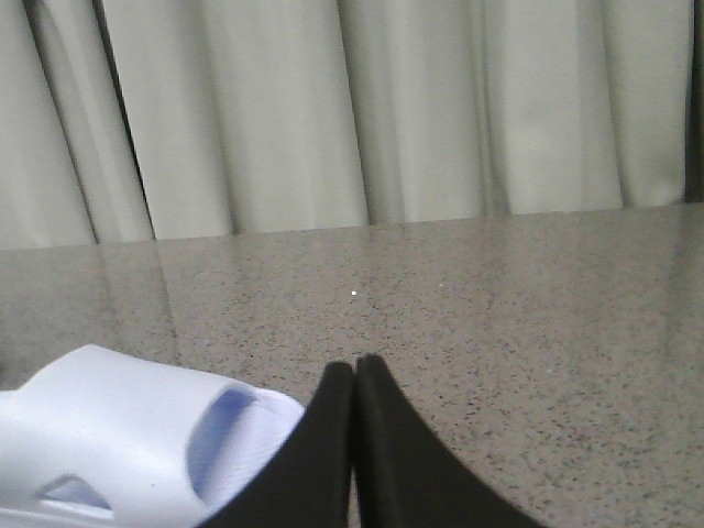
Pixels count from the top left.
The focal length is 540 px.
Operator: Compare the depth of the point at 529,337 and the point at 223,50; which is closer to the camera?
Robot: Pretty sure it's the point at 529,337.
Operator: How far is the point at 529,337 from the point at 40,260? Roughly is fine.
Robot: Around 55 cm, point to point.
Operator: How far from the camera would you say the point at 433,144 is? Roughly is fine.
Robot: About 61 cm from the camera.
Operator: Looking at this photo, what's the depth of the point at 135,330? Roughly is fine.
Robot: Estimated at 42 cm.
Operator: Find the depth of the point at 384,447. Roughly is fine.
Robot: 8 cm from the camera.
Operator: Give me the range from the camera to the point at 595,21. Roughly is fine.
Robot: It's about 57 cm away.
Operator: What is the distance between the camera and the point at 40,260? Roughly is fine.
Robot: Its depth is about 62 cm.
